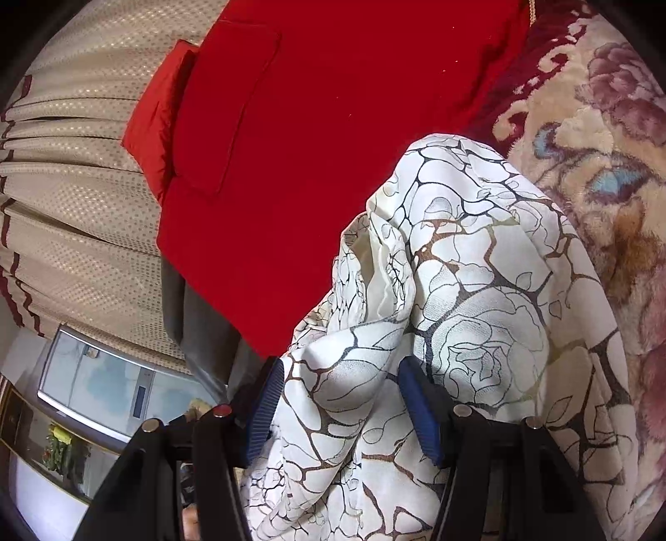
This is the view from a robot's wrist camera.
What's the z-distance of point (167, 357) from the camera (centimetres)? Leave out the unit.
116.0
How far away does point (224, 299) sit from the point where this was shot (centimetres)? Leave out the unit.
54.6
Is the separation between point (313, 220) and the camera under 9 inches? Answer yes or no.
No
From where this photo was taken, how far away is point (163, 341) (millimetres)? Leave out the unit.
1084
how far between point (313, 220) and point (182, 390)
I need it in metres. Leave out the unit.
1.262
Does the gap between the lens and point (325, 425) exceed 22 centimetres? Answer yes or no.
No
